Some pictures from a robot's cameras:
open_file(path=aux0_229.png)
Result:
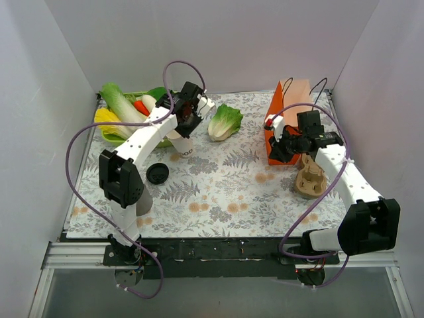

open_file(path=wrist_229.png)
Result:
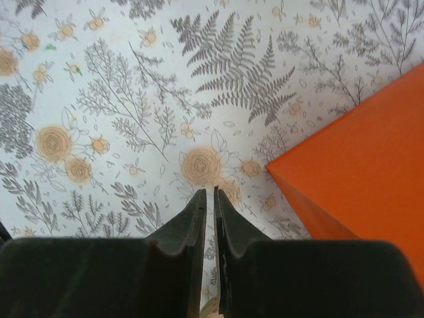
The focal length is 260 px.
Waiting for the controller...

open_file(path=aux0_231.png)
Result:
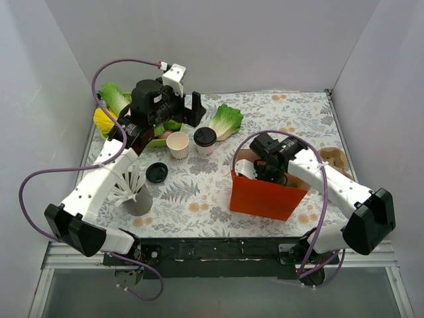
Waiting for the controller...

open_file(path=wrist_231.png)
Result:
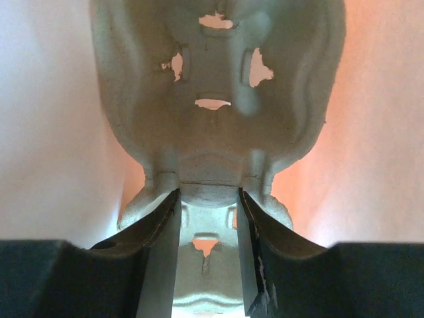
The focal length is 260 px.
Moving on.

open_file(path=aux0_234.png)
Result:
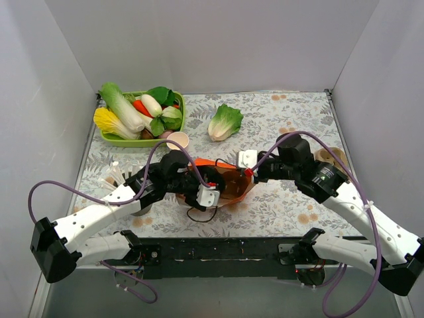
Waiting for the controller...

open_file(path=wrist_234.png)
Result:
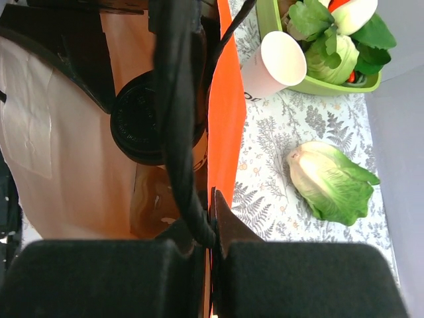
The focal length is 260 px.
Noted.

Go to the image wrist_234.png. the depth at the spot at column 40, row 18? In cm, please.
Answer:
Approximately 15.3 cm
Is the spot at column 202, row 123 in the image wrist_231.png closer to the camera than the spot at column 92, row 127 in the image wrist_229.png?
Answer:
Yes
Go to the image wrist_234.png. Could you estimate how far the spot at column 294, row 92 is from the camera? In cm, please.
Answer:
Approximately 54.7 cm
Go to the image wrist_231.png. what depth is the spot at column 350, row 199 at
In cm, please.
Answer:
Approximately 23.2 cm
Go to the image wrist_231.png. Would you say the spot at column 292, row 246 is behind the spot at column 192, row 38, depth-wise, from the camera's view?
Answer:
No
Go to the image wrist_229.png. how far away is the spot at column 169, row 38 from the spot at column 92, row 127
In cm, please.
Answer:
Approximately 13.3 cm
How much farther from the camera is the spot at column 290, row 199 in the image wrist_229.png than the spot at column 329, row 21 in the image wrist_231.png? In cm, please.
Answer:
15.4 cm
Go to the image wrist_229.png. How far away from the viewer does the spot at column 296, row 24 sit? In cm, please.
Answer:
Approximately 28.1 cm
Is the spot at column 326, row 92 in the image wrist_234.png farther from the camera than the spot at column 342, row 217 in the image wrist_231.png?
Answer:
Yes
